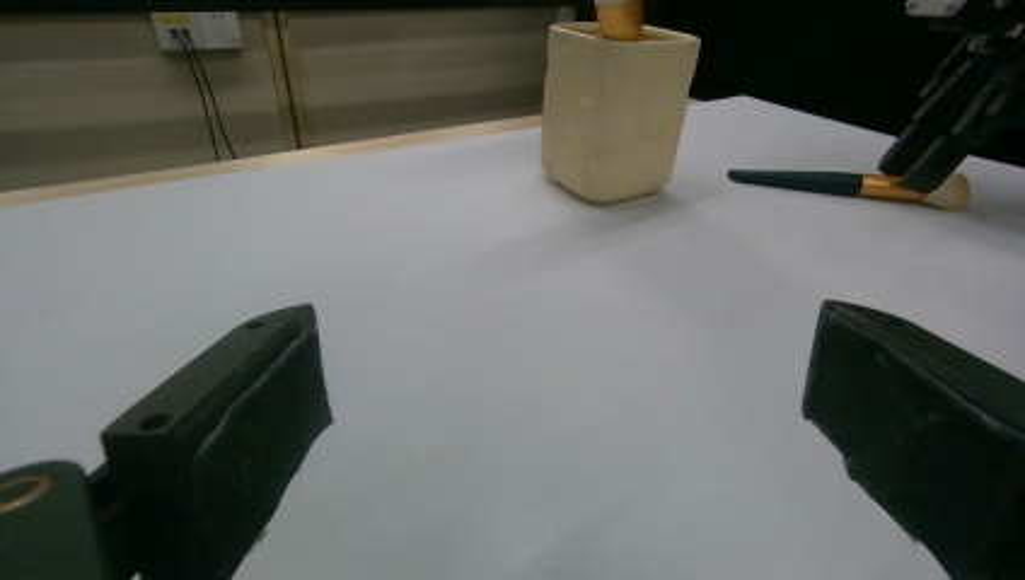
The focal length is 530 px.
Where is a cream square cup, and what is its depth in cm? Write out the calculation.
Pixel: (617, 83)
Edge pixels: (610, 201), (624, 42)
Apparent span = √((624 − 610)² + (201 − 42)²) = 160 px
Actual span ≈ 10.2 cm
Distance = focal length × actual span / apparent span = 530 × 10.2 / 160 = 33.8 cm
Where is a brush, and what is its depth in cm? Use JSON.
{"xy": [820, 182], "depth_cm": 41.1}
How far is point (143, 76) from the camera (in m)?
1.168
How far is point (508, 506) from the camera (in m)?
0.174
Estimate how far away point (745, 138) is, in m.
0.530
